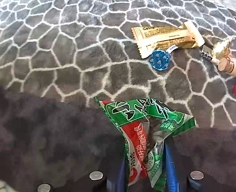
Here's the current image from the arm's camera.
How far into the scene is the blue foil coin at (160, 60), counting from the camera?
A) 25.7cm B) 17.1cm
B) 17.1cm
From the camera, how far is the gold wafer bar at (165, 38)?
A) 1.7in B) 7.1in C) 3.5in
B) 7.1in
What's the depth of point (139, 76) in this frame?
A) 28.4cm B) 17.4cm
B) 17.4cm
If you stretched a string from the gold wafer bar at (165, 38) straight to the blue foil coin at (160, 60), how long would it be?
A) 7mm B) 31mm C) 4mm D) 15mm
B) 31mm
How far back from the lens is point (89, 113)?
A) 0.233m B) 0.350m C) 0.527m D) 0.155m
D) 0.155m
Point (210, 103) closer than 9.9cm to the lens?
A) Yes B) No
B) No
